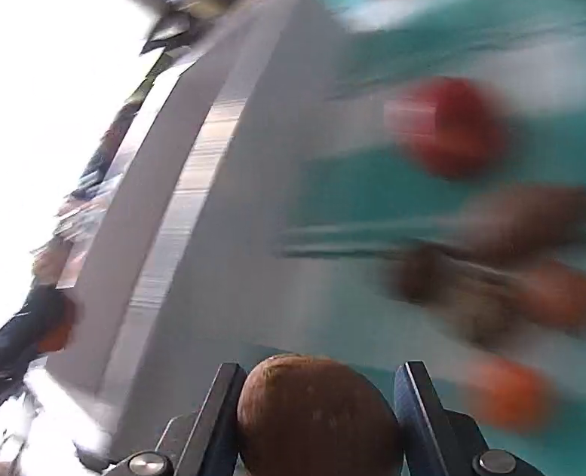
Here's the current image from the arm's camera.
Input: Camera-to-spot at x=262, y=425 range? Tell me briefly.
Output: Maybe 10 centimeters.
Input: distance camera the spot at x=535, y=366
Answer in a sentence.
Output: I'd say 19 centimeters.
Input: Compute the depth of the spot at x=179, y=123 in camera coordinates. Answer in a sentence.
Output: That's 67 centimeters.
